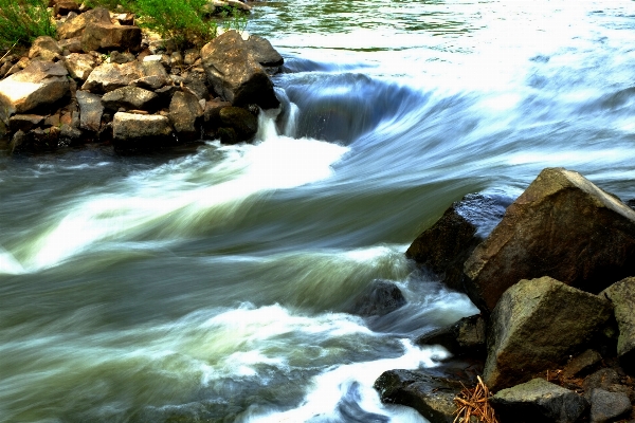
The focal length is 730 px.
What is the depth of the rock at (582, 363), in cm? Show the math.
Endpoints: (563, 376), (599, 353)
Actual size ≈ 22.5 cm
Size in the image = √((599 − 563)² + (376 − 353)²) = 43 px
Depth = focal length × actual size ÷ size in the image = 730 × 22.5 ÷ 43 = 382.0 cm
